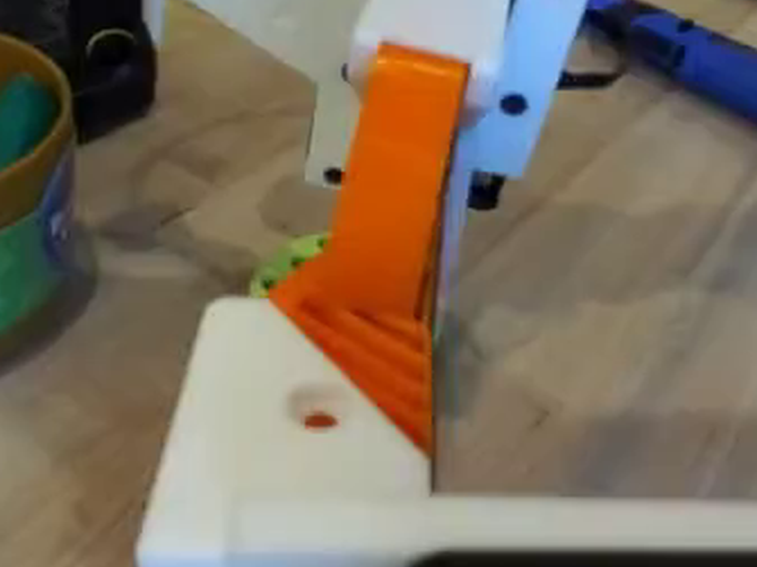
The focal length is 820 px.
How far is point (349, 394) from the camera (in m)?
0.11
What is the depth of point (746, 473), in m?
0.35
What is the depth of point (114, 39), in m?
0.31
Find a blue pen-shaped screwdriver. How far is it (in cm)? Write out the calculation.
Position in the image: (751, 82)
Edge pixels: (707, 97), (735, 41)
Size in pixels = sqrt((735 - 707)**2 + (97 - 41)**2) = 63 px
Physical size ~ 4.5 cm
Depth = focal length * physical size / size in pixels = 820 * 4.5 / 63 = 58.6 cm
